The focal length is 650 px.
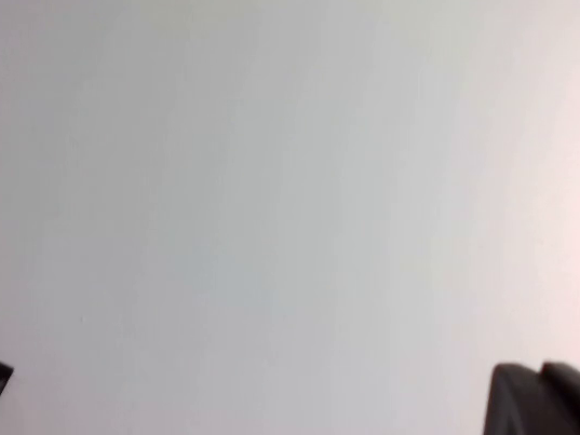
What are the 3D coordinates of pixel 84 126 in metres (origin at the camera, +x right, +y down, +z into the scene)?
(-0.133, -0.059, 0.423)

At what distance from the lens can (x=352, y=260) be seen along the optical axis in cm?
44.0

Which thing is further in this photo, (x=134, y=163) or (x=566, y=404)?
(x=134, y=163)

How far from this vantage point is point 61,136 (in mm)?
421

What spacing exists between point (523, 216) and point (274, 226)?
0.173 m

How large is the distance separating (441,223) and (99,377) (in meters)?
0.247

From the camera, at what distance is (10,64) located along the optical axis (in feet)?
1.379

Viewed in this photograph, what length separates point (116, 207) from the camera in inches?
16.60

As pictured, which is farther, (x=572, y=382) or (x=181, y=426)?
(x=181, y=426)

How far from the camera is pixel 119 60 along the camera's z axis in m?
0.429

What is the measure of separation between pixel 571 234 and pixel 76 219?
33.7cm

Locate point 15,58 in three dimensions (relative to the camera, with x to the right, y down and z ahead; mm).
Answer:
(-177, -103, 421)

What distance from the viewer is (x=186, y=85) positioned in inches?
17.06

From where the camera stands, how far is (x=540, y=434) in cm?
8.7

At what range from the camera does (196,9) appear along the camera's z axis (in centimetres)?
43.9

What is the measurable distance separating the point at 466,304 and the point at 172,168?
21.9cm

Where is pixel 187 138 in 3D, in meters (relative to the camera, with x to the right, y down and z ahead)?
(-0.068, -0.052, 0.431)

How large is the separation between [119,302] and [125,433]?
0.270ft

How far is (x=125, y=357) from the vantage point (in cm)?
41.5

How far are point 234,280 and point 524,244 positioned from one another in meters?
0.201

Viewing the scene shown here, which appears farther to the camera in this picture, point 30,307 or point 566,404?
point 30,307
